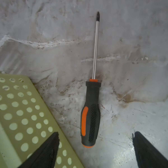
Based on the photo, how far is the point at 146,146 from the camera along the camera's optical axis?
6.7cm

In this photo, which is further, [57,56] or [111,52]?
[57,56]

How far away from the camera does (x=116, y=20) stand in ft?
0.47

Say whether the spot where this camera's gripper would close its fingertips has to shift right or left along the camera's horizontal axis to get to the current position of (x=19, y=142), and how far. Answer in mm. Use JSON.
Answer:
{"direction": "left", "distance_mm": 90}

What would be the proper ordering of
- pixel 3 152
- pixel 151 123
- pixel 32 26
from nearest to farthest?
pixel 151 123 → pixel 32 26 → pixel 3 152

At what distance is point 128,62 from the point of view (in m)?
0.14

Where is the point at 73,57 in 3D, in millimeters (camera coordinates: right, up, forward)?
(-18, 46, 177)

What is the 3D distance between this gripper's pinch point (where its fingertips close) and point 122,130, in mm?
78

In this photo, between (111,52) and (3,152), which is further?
(3,152)

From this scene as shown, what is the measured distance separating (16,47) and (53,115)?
0.544ft

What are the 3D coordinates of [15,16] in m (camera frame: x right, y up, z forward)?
(-0.150, 0.140, 0.229)

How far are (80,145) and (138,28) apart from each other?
21.4cm

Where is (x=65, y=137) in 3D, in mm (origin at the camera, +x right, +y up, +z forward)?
(-35, -95, 187)

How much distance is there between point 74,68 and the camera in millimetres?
177

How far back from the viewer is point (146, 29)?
12.7cm

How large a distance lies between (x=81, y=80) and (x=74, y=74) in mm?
15

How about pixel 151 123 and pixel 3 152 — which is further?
pixel 3 152

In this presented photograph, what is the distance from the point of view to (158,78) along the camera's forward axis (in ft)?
0.40

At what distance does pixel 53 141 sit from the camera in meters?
0.09

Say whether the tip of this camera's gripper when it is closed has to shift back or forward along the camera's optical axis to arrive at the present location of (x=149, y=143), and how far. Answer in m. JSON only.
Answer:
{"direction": "back", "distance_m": 0.025}

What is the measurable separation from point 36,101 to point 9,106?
0.04m

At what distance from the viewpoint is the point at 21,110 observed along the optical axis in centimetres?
16.0

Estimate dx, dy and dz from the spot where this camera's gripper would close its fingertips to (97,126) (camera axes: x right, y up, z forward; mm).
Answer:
(10, -11, 49)

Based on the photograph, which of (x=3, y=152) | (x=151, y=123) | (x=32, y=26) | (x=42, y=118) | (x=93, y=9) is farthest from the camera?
(x=3, y=152)

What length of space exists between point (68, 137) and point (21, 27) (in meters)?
0.24

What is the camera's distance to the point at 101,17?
0.15 m

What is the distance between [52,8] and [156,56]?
0.20 m
